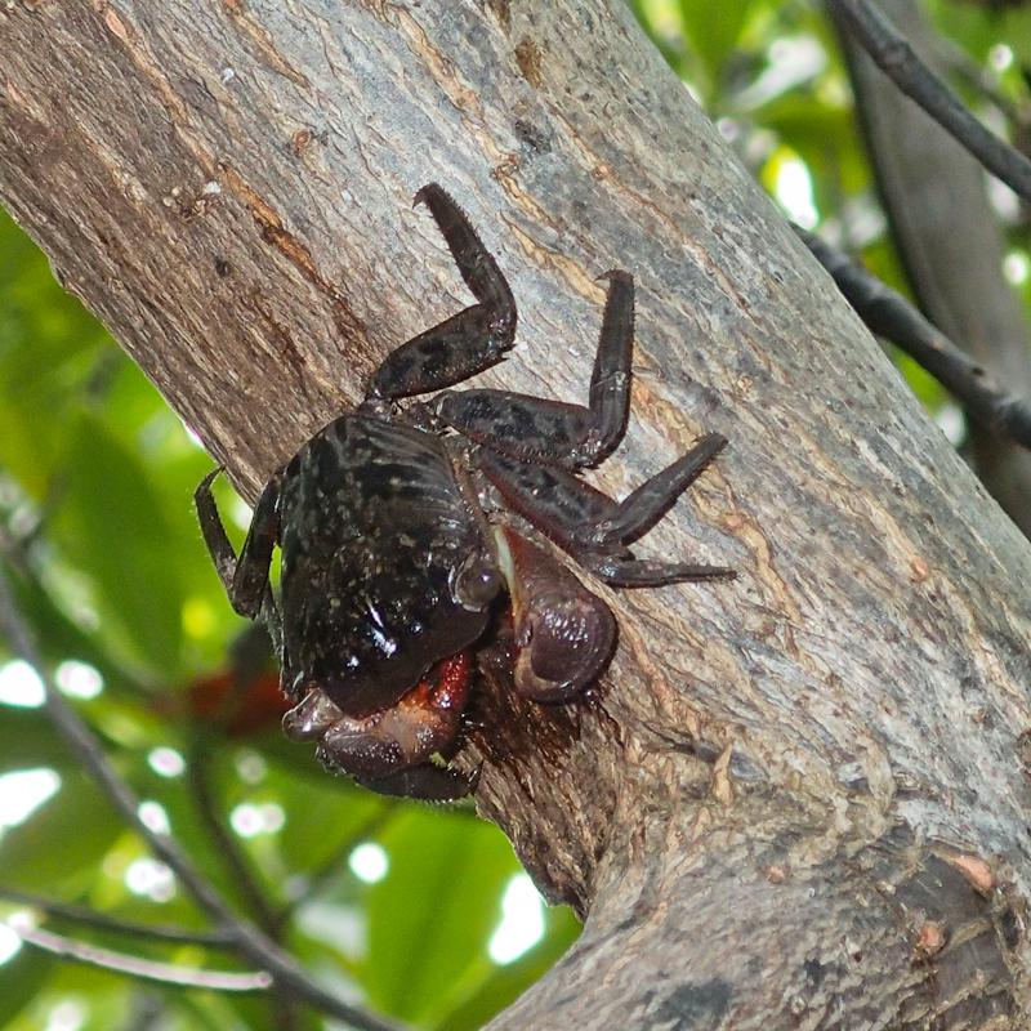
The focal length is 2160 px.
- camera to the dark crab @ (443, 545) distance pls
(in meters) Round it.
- 0.25 m
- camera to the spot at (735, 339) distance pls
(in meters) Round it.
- 0.22 m
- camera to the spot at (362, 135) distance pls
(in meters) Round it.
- 0.23 m
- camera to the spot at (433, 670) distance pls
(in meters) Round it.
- 0.25 m
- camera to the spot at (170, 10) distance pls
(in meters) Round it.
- 0.22 m
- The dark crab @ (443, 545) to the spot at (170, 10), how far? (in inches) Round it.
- 3 in
